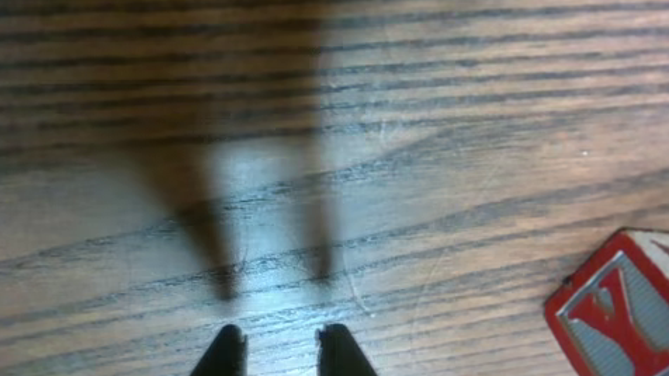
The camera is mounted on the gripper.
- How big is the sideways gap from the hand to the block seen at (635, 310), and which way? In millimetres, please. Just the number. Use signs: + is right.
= +69
